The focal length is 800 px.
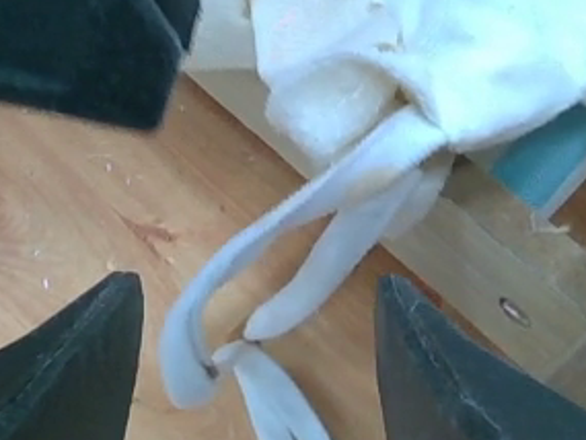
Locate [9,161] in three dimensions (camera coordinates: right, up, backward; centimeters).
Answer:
(-11.9, 2.5, -33.3)

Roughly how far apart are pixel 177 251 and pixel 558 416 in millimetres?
243

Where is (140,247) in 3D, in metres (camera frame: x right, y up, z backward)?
(-0.060, -0.011, -0.316)

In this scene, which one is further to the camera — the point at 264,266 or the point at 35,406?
the point at 264,266

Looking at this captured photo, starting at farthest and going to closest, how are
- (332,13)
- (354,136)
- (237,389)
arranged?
(237,389), (332,13), (354,136)

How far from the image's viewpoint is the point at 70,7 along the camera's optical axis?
0.090 metres

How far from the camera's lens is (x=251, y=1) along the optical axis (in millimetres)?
190

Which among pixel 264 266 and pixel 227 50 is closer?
pixel 227 50

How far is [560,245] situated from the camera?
181mm

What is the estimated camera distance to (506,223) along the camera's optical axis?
185mm

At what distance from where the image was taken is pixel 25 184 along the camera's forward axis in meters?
0.329

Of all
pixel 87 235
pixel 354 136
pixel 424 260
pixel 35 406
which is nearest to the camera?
pixel 35 406

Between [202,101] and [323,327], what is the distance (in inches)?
4.46

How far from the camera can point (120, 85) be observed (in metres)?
0.096

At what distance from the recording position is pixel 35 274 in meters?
0.311

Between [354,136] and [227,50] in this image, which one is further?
[227,50]

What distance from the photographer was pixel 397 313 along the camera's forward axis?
0.405 ft

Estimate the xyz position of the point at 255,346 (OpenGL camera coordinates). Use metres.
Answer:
(-0.014, -0.046, -0.296)

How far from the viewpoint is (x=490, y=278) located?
0.198 meters

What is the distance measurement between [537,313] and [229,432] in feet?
0.442

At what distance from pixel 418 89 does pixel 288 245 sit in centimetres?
15.2

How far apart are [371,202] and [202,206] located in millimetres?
159

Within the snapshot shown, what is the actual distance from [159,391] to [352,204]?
0.148 m
